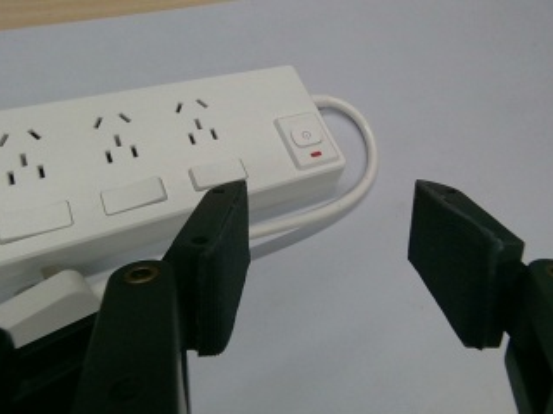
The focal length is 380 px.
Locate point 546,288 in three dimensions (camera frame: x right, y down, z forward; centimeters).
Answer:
(5.0, 1.5, 6.5)

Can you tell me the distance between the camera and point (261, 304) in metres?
0.202

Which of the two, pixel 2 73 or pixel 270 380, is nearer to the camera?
pixel 270 380

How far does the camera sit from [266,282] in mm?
208

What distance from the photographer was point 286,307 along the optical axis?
0.203 m

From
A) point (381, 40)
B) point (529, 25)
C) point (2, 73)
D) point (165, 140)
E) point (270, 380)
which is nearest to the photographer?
point (270, 380)

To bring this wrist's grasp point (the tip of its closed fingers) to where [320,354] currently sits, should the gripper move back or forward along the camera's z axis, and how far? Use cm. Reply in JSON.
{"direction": "forward", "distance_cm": 8.2}

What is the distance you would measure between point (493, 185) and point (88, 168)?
26.4cm

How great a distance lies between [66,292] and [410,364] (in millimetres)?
170

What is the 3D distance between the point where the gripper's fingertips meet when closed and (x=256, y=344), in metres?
0.106

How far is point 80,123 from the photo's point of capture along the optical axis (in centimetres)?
21.0

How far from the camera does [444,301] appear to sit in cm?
9.1

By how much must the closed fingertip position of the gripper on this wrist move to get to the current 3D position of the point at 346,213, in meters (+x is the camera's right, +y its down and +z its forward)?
(0.026, -0.004, 0.122)

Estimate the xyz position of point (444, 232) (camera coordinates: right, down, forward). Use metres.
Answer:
(0.042, 0.006, 0.091)

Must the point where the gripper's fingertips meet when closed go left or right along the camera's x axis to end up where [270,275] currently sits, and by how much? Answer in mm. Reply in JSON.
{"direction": "left", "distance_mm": 22}

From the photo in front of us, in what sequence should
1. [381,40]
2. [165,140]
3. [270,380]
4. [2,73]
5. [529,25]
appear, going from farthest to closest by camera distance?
[529,25] > [381,40] > [2,73] > [165,140] > [270,380]

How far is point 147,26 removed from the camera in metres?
0.285

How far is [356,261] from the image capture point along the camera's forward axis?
0.721 feet

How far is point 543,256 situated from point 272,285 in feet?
0.624

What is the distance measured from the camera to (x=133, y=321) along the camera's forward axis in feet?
0.205

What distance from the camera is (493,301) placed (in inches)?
2.99

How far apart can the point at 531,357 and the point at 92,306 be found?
0.163 meters

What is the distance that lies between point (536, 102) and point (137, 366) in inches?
15.24

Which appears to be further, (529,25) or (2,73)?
(529,25)

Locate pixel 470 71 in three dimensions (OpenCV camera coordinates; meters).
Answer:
(0.175, -0.122, 0.323)

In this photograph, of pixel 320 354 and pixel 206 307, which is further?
pixel 320 354
